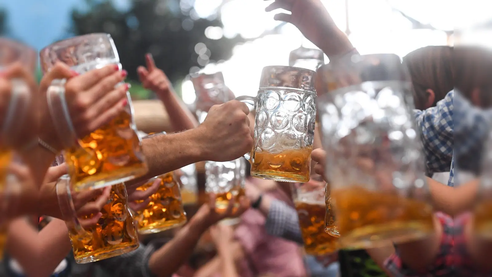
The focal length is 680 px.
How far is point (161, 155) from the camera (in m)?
0.964
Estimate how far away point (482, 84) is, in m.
0.634
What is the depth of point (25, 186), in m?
0.655
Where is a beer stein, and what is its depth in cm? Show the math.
Location: (372, 152)
Edge pixels: (358, 57), (387, 242)
Apparent size = sqrt((387 - 358)^2 + (242 - 57)^2) = 187 px
Real size ≈ 19.5 cm
Distance = focal length * real size / apparent size = 680 * 19.5 / 187 = 70.9 cm
